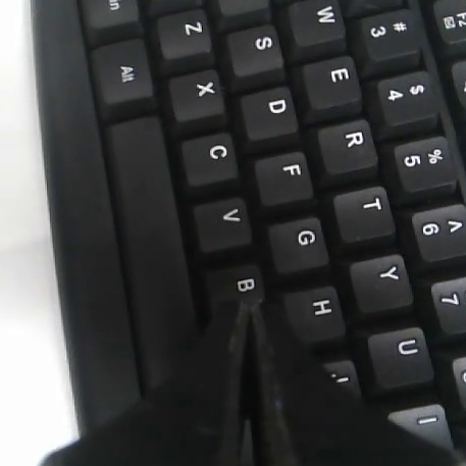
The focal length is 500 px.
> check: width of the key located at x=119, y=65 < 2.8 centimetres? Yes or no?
Yes
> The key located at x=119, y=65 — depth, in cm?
It's 14.6 centimetres away.
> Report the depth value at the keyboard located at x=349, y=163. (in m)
Depth: 0.137 metres.
